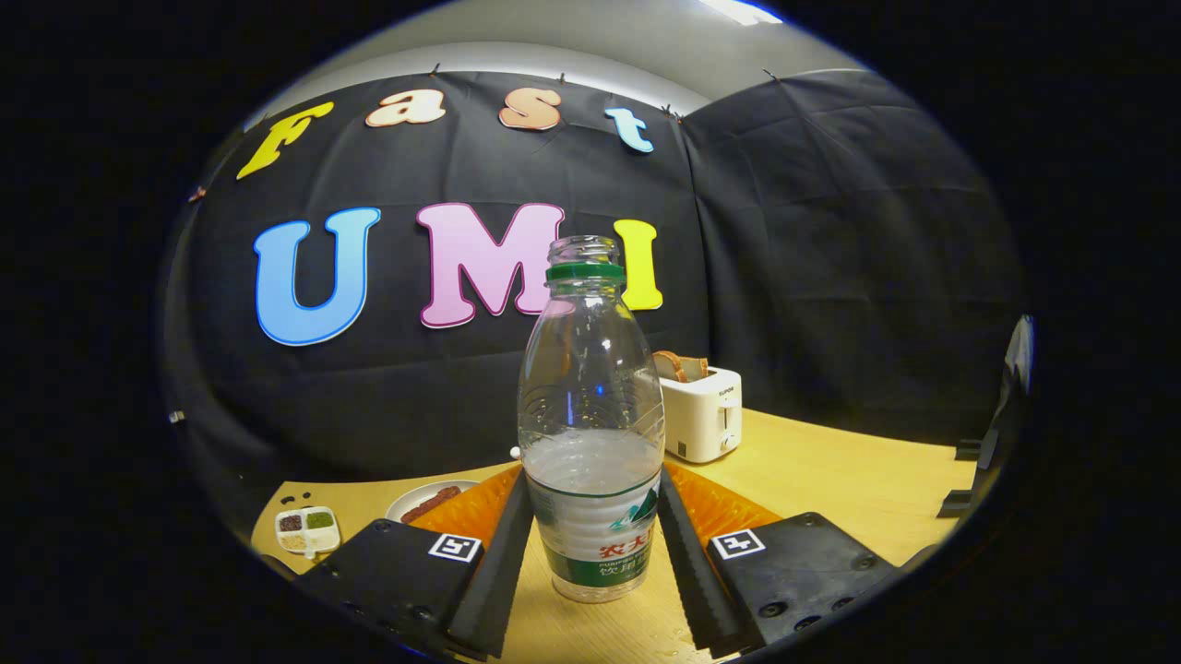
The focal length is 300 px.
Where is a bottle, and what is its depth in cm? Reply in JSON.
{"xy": [588, 388], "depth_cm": 9.9}
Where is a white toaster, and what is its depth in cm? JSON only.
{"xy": [703, 402], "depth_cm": 43.1}
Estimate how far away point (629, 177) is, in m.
0.79
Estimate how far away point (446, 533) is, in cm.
7.3
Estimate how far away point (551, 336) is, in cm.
10.4
